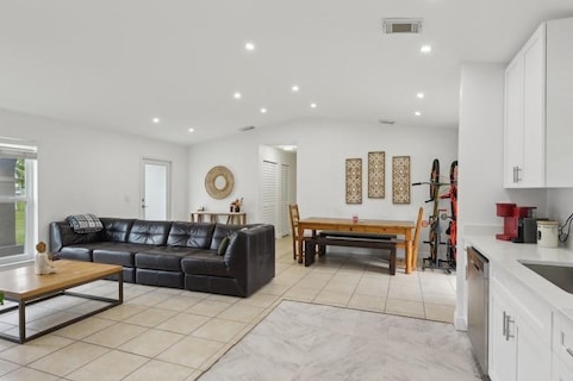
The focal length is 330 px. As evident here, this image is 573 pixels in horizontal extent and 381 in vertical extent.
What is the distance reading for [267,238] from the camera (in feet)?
14.2

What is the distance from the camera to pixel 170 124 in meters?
6.35

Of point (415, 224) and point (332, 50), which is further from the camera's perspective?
point (415, 224)

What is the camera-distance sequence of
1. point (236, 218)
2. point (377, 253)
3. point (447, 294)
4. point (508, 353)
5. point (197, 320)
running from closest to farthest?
point (508, 353) → point (197, 320) → point (447, 294) → point (377, 253) → point (236, 218)

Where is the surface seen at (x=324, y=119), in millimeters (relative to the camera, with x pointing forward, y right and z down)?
(6749, 791, -1454)

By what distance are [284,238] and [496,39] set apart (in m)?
6.62

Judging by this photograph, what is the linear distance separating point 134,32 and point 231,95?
2097mm

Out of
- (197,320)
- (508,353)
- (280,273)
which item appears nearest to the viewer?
(508,353)

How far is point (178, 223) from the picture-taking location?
4964mm

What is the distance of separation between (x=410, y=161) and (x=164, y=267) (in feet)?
15.3

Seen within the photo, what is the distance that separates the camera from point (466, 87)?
311 centimetres

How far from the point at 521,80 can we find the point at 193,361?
10.8 feet

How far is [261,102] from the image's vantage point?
5.53 m

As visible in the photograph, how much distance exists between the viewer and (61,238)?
4887 millimetres

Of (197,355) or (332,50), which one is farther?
(332,50)

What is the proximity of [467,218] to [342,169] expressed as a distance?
12.0 ft

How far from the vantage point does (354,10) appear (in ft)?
8.24

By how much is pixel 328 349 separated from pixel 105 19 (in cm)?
325

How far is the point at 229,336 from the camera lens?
2805 mm

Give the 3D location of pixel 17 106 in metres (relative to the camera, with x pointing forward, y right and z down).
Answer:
(4.56, -3.68, -1.15)

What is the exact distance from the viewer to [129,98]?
477 cm

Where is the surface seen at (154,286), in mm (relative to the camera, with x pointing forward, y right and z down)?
(4198, -1696, 1236)

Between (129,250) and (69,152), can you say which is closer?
(129,250)
